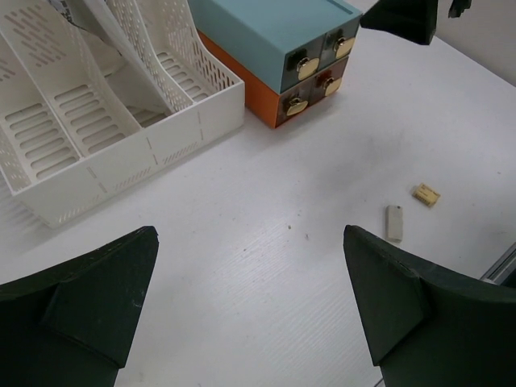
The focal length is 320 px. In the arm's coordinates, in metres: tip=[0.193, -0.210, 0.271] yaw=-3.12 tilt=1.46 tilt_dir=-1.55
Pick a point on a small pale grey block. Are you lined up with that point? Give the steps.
Small pale grey block: at (393, 223)
Where the gripper would land if lowered vertically: (245, 332)
Error right in the image: about 0.207 m
Error up in the image: about 0.146 m
Image right, in the arm's axes = (cos(yaw), sin(yaw)) = (cos(-3.12), sin(-3.12)) = (-1.000, -0.022)
Image up, in the arm's axes = (-sin(yaw), cos(yaw)) = (0.022, -1.000)
Move = error right * image right + error up * image up = 0.207 * (-1.000, -0.022) + 0.146 * (0.022, -1.000) = (-0.204, -0.151) m
Target = tip + move = (0.193, -0.210) + (-0.204, -0.151) = (-0.011, -0.361) m
Length of the move = sqrt((-0.204)^2 + (-0.151)^2) = 0.254 m
Lined up (within 0.02 m)? 0.254 >= 0.02, so no
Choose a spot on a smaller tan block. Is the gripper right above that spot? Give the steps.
Smaller tan block: at (425, 193)
Where the gripper would land if lowered vertically: (245, 332)
Error right in the image: about 0.264 m
Error up in the image: about 0.191 m
Image right, in the arm's axes = (cos(yaw), sin(yaw)) = (cos(-3.12), sin(-3.12)) = (-1.000, -0.022)
Image up, in the arm's axes = (-sin(yaw), cos(yaw)) = (0.022, -1.000)
Move = error right * image right + error up * image up = 0.264 * (-1.000, -0.022) + 0.191 * (0.022, -1.000) = (-0.260, -0.197) m
Target = tip + move = (0.193, -0.210) + (-0.260, -0.197) = (-0.067, -0.407) m
Length of the move = sqrt((-0.260)^2 + (-0.197)^2) = 0.326 m
Lined up (within 0.02 m)? 0.326 >= 0.02, so no
